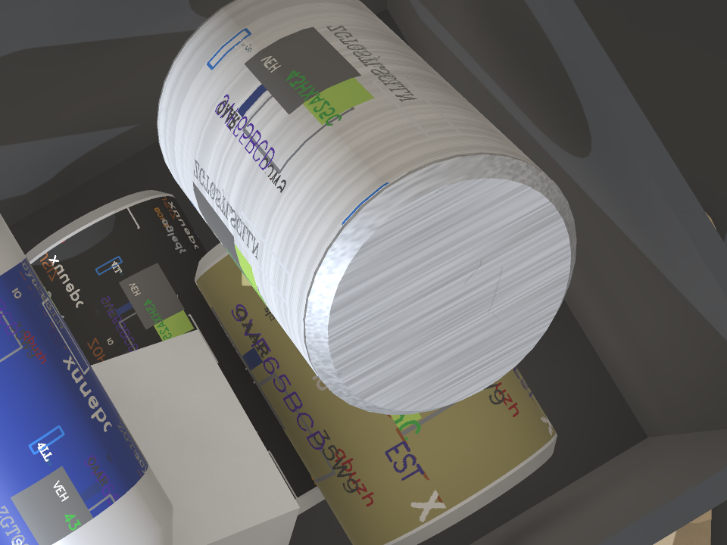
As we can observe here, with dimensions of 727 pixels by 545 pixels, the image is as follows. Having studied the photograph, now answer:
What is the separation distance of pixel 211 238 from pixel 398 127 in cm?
23.5

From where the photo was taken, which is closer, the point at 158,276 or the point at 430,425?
the point at 430,425

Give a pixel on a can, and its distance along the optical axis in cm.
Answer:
(365, 201), 38.1 cm

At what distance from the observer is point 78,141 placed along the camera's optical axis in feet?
1.861

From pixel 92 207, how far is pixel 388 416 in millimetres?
176

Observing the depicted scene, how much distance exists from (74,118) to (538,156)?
149mm

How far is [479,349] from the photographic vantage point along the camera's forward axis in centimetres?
41.6

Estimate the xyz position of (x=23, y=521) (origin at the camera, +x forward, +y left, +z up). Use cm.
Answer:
(41.0, 8.3, -6.1)

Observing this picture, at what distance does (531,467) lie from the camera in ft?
1.676

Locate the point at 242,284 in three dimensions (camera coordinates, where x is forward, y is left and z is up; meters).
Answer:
(0.511, 0.037, -0.004)

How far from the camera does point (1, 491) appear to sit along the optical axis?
408 millimetres

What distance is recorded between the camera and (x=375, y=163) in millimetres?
388

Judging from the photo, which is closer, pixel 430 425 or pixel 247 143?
pixel 247 143

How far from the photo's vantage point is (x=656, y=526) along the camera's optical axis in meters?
0.394

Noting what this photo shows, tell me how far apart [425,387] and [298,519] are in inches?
8.18

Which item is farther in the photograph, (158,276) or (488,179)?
(158,276)

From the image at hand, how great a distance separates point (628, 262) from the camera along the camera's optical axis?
481mm

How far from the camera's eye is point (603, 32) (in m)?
0.636
